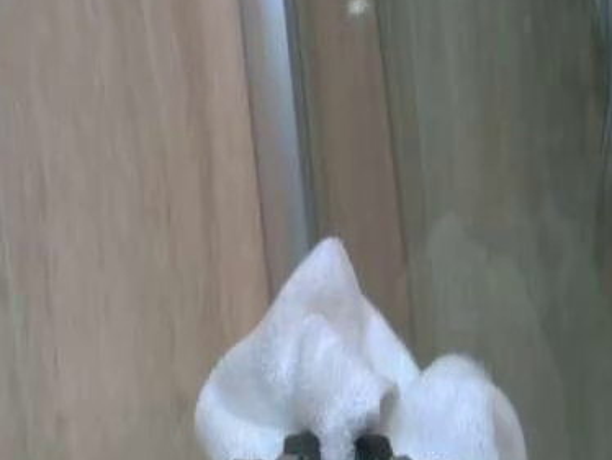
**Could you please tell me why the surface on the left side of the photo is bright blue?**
It isn't blue; it's light brown.

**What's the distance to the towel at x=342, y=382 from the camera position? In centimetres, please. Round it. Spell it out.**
Twenty-one centimetres

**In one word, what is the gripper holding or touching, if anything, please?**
Cloth

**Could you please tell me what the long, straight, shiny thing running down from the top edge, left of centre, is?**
A silvery metal strip

